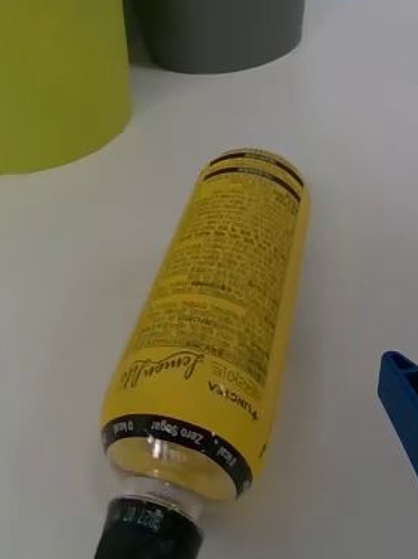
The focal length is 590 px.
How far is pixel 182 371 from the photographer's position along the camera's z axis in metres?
0.205

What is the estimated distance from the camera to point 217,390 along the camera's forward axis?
0.666 ft

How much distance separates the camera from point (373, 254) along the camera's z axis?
326 millimetres

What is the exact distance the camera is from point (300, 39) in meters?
0.552

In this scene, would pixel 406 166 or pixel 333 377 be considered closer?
pixel 333 377

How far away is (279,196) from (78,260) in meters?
0.136

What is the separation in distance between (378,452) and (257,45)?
0.384m

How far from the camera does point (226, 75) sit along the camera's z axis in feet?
1.704

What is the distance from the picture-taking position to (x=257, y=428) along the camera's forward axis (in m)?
0.209

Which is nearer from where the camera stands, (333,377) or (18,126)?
(333,377)

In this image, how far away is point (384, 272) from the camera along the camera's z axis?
1.036 feet

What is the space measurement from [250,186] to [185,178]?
130 millimetres

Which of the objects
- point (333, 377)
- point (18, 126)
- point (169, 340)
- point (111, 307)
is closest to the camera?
point (169, 340)

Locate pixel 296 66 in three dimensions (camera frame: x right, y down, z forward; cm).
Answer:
(7.9, -19.1, 51.3)

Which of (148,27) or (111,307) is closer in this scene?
(111,307)

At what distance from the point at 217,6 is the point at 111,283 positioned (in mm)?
283

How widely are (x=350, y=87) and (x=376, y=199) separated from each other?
0.508 ft

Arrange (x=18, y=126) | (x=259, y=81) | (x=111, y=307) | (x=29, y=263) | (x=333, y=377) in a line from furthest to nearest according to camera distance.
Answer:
(x=259, y=81)
(x=18, y=126)
(x=29, y=263)
(x=111, y=307)
(x=333, y=377)

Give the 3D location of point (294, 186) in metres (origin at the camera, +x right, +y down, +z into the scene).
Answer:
(0.043, -0.047, 0.296)

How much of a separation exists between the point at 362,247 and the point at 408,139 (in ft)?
0.389

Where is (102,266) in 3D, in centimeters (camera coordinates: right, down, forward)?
(-6.3, -0.8, 34.6)

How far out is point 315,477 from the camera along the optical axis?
24.1 cm

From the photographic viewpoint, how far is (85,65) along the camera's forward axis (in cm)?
40.2
